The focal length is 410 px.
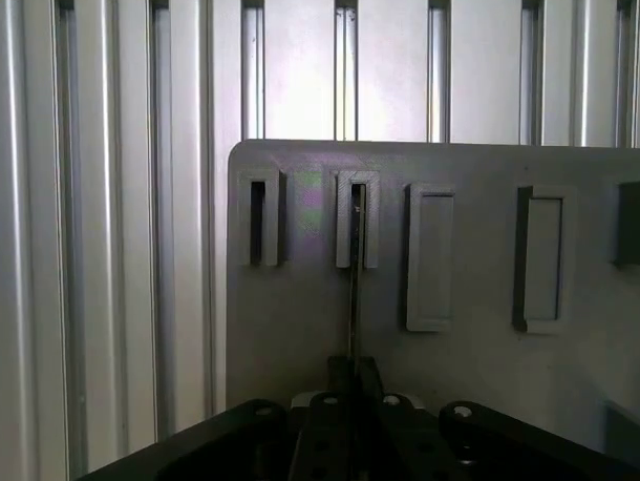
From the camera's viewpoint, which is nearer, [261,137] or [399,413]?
[399,413]

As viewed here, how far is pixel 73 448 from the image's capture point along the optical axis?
0.596 ft

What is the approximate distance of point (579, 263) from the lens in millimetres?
169

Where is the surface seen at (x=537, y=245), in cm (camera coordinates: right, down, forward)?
(8.6, 0.2, 16.3)

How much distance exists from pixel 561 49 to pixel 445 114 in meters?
0.057

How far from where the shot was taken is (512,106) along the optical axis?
0.176 meters

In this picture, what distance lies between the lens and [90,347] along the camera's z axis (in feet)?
0.589

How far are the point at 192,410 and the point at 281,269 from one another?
2.97 inches

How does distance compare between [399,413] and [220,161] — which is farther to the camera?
[220,161]

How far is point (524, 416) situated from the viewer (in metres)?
0.172

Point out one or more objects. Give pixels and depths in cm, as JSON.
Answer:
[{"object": "gray fixture plate", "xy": [289, 332], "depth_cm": 17.1}]

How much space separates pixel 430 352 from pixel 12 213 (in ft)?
0.621

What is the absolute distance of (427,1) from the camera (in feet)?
0.575

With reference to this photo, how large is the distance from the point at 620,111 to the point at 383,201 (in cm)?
11.2

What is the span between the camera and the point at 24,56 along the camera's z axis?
0.579ft

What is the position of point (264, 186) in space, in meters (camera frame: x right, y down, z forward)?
(-0.021, -0.021, 0.158)

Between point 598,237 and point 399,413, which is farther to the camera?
point 598,237

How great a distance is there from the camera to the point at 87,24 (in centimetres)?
17.5
